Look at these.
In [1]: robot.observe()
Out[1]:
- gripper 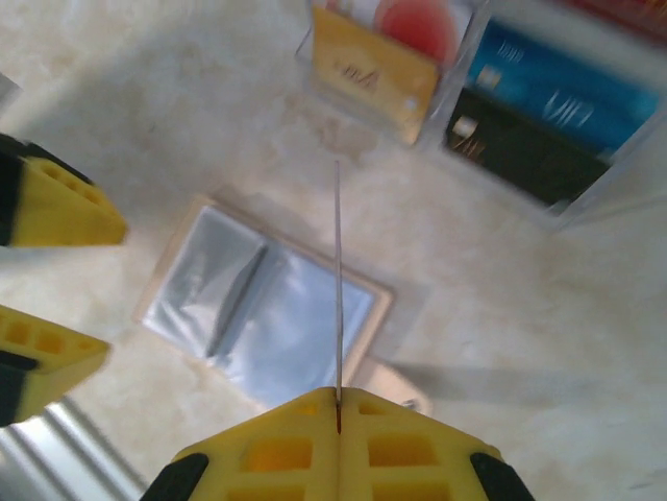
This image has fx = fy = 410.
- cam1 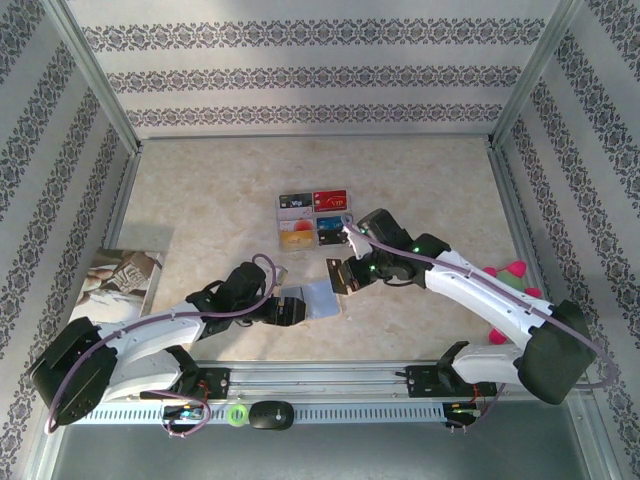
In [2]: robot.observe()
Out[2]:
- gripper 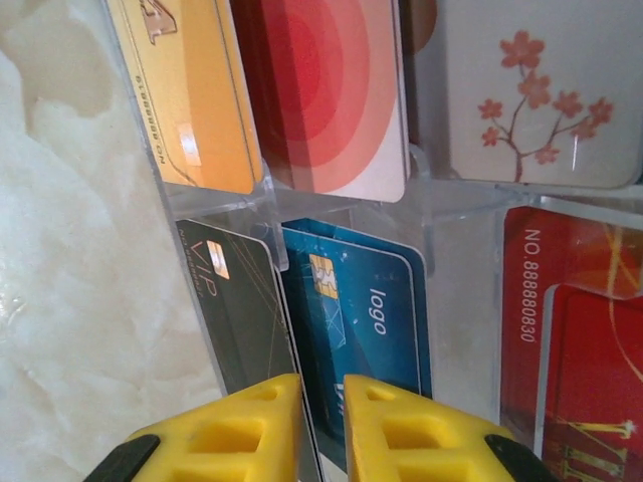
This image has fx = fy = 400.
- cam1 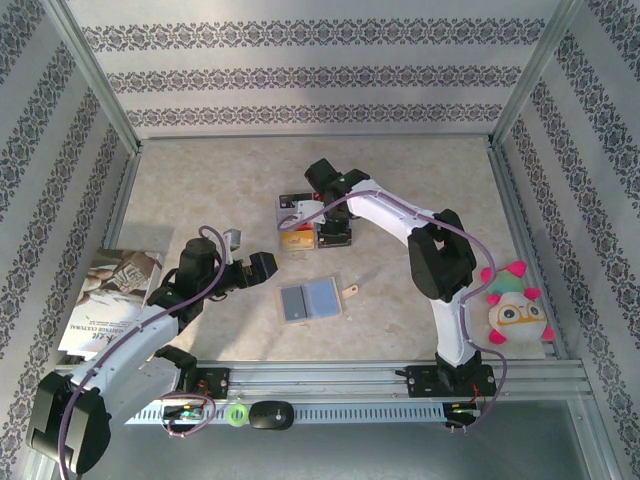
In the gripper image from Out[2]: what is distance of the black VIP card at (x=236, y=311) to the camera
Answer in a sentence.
The black VIP card at (x=236, y=311) has a depth from the camera of 10.9 cm.
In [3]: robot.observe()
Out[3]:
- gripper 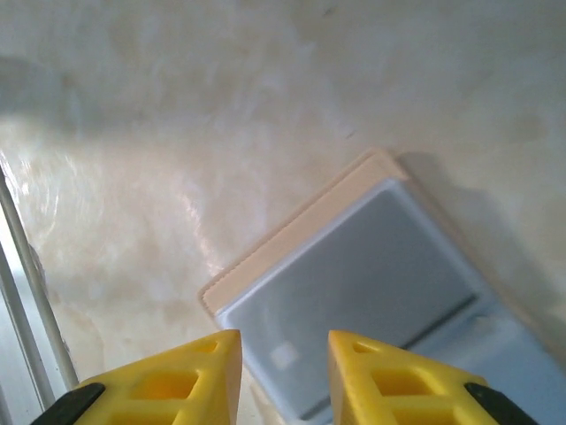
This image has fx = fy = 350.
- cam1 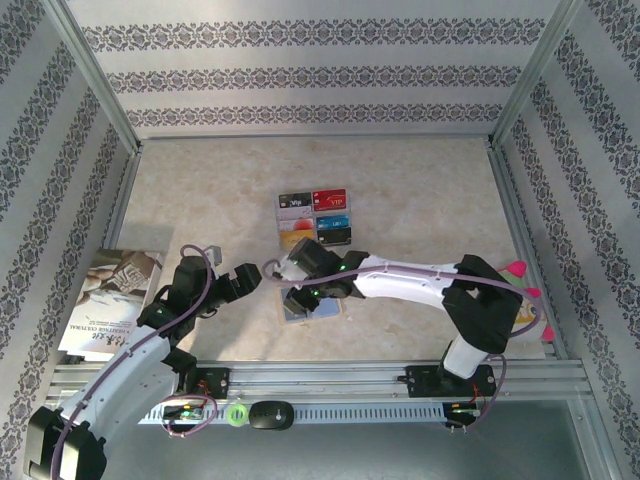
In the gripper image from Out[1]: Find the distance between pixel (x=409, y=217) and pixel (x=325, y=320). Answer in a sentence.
A straight line from pixel (x=409, y=217) to pixel (x=325, y=320) would be 8.6 cm long.
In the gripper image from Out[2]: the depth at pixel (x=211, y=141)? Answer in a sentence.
Seen from the camera, pixel (x=211, y=141) lies at a depth of 9.0 cm.
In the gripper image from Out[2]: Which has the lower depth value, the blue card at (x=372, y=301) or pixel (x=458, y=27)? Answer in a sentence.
Comparing the blue card at (x=372, y=301) and pixel (x=458, y=27), the smaller distance from the camera belongs to pixel (x=458, y=27).
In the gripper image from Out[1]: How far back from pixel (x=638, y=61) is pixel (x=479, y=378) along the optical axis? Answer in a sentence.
Subtracting the depth of pixel (x=638, y=61) from that of pixel (x=479, y=378) gives 6.7 cm.
